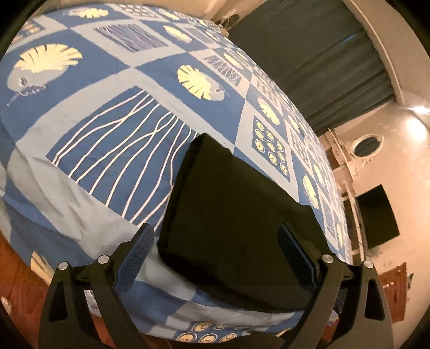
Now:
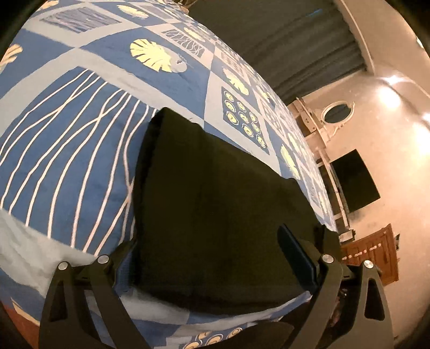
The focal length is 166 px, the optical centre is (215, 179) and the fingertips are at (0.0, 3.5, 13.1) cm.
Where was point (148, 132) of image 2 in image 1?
[190, 150]
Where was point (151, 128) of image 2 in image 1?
[192, 147]
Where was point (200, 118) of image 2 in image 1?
[231, 144]
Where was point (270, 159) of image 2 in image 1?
[290, 186]
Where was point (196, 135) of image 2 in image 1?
[226, 157]
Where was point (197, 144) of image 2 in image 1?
[228, 166]
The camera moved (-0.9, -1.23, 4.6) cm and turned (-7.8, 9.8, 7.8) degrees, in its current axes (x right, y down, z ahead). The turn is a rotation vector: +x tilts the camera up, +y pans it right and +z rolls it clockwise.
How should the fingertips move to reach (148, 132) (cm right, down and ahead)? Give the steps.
Same point in image 1: (190, 150)
Lens distortion: small
Corrected for the turn = (190, 150) rotated by (7.8, -9.8, -7.8) degrees = (153, 130)
Shift in x = 153 - 148 = 5 px, too small to triangulate
Estimated depth ≈ 13.7 cm
Right of the camera ≈ -6.0 cm
Down from the camera ≈ -4.3 cm
From the fingertips = (right, down, depth) - fingertips = (-6.0, -4.3, 13.7) - (0.0, 3.5, 13.1) = (-6.0, -7.8, 0.6) cm
Would closing now pinch that exact spot? no
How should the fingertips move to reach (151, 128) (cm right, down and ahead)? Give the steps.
Same point in image 1: (192, 147)
Lens distortion: small
Corrected for the turn = (192, 147) rotated by (7.8, -9.8, -7.8) degrees = (155, 127)
Shift in x = 155 - 151 = 4 px, too small to triangulate
Estimated depth ≈ 13.8 cm
Right of the camera ≈ -5.8 cm
Down from the camera ≈ -4.7 cm
From the fingertips = (right, down, depth) - fingertips = (-5.8, -4.7, 13.8) - (0.0, 3.5, 13.1) = (-5.8, -8.2, 0.7) cm
Would closing now pinch that exact spot? no
